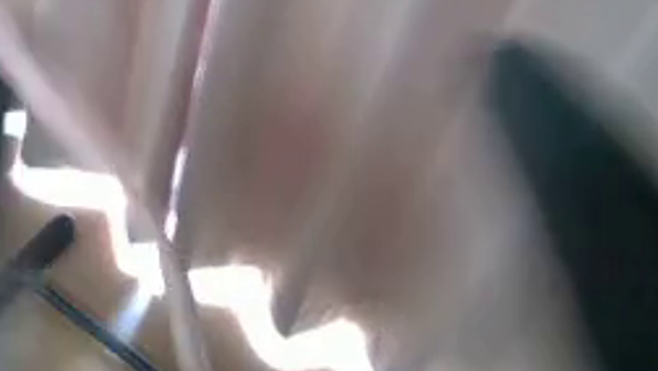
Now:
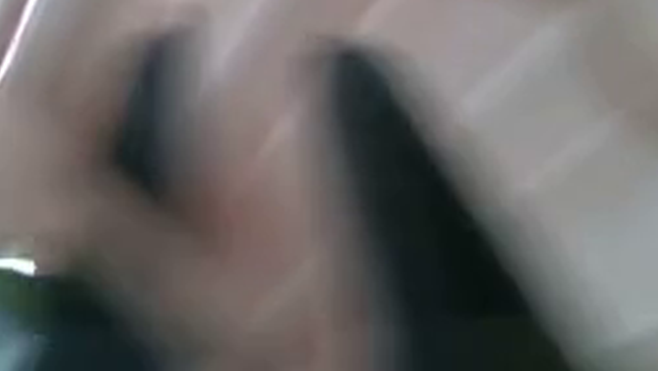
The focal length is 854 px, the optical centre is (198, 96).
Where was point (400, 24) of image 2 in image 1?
out of view
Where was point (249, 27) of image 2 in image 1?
out of view
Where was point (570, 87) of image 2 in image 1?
out of view
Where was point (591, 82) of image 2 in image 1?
out of view
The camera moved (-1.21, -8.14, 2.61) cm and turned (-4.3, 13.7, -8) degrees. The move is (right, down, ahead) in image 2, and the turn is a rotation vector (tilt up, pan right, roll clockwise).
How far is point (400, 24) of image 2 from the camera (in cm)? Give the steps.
In image 1: out of view, so can't triangulate
Depth: about 69.5 cm
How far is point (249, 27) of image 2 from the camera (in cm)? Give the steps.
In image 1: out of view, so can't triangulate
Depth: about 76.3 cm
